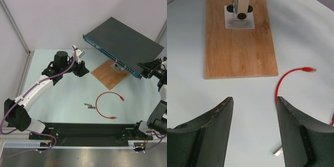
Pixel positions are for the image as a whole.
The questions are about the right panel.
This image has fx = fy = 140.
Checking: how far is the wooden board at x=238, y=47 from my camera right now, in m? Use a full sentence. The z-distance from the camera to the wooden board at x=238, y=47 is 0.457 metres.
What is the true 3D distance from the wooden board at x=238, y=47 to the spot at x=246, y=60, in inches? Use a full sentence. The distance separating the wooden board at x=238, y=47 and the spot at x=246, y=60 is roughly 2.1 inches.
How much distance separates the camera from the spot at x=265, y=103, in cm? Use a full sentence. From the viewpoint of this photo, the spot at x=265, y=103 is 41.9 centimetres away.
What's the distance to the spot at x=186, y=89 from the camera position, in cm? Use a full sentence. Measured from the camera, the spot at x=186, y=89 is 40.2 centimetres away.
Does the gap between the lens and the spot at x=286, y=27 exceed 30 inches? no
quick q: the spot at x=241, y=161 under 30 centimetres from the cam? no
